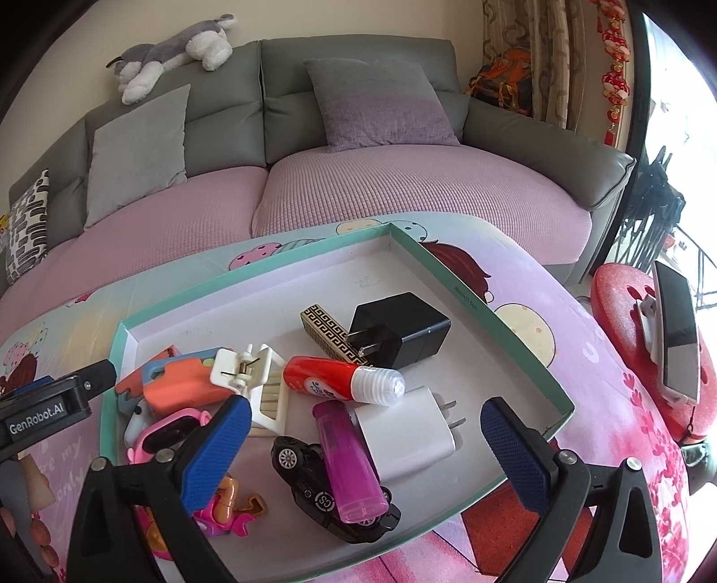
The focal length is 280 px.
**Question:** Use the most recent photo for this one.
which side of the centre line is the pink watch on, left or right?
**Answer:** Left.

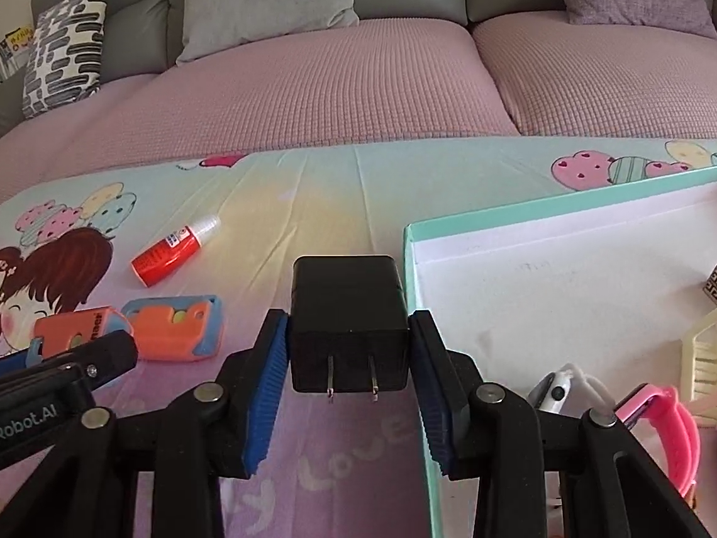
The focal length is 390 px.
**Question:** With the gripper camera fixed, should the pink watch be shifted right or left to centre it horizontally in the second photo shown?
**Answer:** Left.

